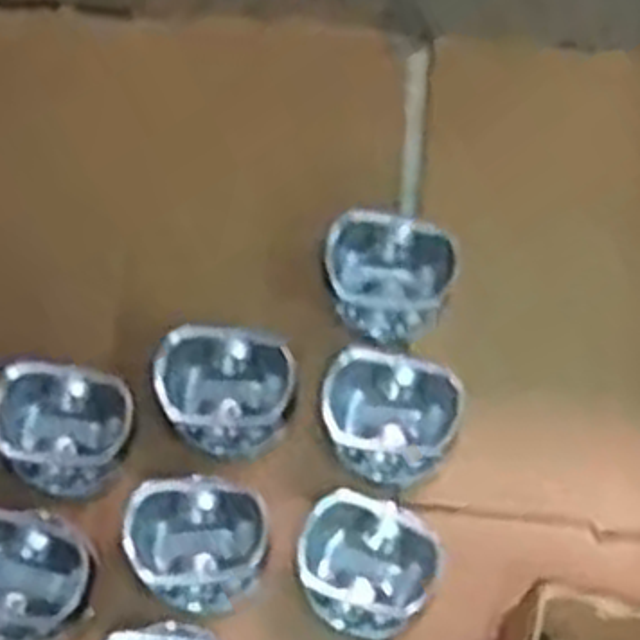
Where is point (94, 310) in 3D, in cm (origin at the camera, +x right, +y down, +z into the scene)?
(-17.9, -0.7, 104.4)

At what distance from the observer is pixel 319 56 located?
3.118 feet

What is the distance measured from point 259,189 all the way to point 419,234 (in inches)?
10.32

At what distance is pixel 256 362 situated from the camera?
76.5 cm

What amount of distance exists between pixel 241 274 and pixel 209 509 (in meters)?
0.362

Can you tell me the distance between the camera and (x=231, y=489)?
72.4 centimetres

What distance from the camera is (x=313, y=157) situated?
1008mm

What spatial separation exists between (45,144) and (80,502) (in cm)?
30.8

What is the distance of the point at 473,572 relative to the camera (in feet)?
2.415

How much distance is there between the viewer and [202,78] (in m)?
0.947

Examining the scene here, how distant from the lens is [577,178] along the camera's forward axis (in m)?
0.919

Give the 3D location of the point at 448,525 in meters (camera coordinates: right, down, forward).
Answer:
(0.074, 0.118, 0.747)

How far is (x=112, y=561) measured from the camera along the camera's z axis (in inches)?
28.22

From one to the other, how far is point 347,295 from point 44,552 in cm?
22.7

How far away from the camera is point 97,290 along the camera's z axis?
3.406 ft

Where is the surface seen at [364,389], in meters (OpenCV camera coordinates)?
(0.025, 0.040, 0.755)

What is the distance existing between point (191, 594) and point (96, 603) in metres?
0.056
